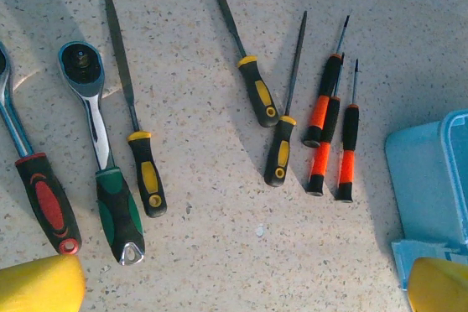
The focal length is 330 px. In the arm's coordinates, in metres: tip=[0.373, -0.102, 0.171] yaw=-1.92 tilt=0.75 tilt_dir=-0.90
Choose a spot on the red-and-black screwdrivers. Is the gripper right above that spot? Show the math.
Red-and-black screwdrivers: pixel (330, 132)
Where the gripper would land: (149, 230)
Gap right in the picture ≈ 0.154 m
Gap up in the picture ≈ 0.085 m
Picture right, in the arm's axes = (cos(yaw), sin(yaw)) = (cos(-1.92), sin(-1.92)) = (-0.342, -0.940)
Picture up, in the arm's axes = (-sin(yaw), cos(yaw)) = (0.940, -0.342)
Move = gap right × picture right + gap up × picture up = 0.154 × (-0.342, -0.940) + 0.085 × (0.940, -0.342) = (0.027, -0.174) m
New position = tip + move = (0.373, -0.102) + (0.027, -0.174) = (0.400, -0.276) m
Length of the move = √(0.027² + (-0.174)²) = 0.176 m
Lined up (within 0.02 m)? 0.176 ≥ 0.02, so no
